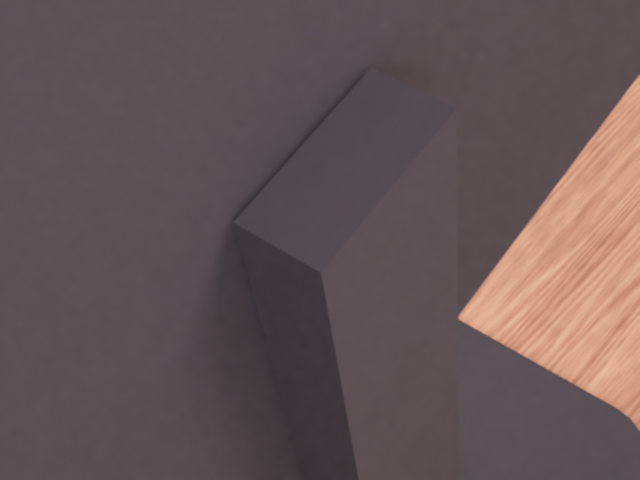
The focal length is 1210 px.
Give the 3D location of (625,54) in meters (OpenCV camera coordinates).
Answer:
(0.124, -0.075, 0.490)

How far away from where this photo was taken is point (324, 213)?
0.275 metres

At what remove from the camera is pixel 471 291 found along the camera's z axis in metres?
0.465

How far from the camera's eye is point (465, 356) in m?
0.554

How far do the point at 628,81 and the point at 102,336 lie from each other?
1.069 feet

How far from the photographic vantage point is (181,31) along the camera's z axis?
0.745ft

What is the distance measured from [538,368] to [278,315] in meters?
0.271

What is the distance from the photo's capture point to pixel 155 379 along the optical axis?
28.3 centimetres

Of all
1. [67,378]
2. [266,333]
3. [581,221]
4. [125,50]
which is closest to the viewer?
[125,50]

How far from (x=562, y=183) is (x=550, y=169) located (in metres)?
0.140

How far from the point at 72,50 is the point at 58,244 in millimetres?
40

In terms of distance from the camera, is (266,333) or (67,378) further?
(266,333)

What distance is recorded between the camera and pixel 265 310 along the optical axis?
1.002 ft

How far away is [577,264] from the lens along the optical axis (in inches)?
23.09

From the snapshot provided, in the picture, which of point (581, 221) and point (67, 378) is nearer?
point (67, 378)

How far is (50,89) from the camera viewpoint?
0.668 ft

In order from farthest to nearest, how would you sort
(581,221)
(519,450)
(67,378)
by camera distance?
1. (581,221)
2. (519,450)
3. (67,378)

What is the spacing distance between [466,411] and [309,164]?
0.281 m

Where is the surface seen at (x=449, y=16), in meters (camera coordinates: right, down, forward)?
(0.035, -0.060, 0.327)

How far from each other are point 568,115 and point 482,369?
0.455ft

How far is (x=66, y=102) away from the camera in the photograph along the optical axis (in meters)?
0.209

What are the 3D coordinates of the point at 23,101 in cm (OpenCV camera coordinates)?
(-4.9, -2.3, 19.9)

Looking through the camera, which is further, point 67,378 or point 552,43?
point 552,43
